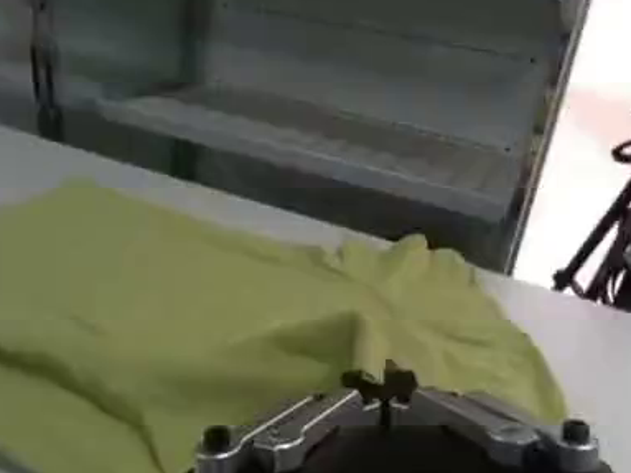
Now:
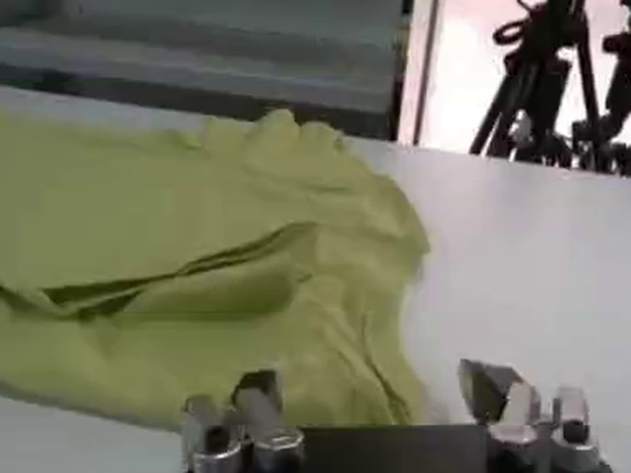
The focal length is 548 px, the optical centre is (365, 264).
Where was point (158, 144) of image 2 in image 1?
[298, 258]
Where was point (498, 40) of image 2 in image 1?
[618, 157]
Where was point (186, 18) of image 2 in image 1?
[312, 100]
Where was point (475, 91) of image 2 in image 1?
[585, 200]
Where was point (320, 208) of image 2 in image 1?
[458, 360]
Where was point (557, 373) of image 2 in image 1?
out of view
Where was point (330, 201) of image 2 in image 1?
[467, 353]
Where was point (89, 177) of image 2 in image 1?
[236, 291]
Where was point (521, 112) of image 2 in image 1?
out of view
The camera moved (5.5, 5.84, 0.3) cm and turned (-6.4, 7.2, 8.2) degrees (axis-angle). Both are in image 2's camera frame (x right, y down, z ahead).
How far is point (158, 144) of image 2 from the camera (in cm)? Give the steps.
Match in image 1: (298, 258)
Lens distortion: small
Corrected for the turn = (298, 258) rotated by (6.4, -7.2, -8.2) degrees = (221, 211)
Shift in y = 211 − 144 = 67 px
Pixels from centre = 211 − 264 = -53 px
Depth = (focal length × move down − pixels from centre × move ahead) / shift = (548 × 5.84 − (-53) × 0.3) / 67 = (3200.32 − (-15.9)) / 67 = 3216.22 / 67 = 48.0 cm
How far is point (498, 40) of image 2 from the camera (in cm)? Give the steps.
Match in image 1: (618, 157)
Lens distortion: small
Corrected for the turn = (618, 157) rotated by (6.4, -7.2, -8.2) degrees = (524, 68)
Shift in y = 68 − 40 = 28 px
Pixels from centre = 68 − 264 = -196 px
Depth = (focal length × move down − pixels from centre × move ahead) / shift = (548 × 5.84 − (-196) × 0.3) / 28 = (3200.32 − (-58.8)) / 28 = 3259.12 / 28 = 116.4 cm
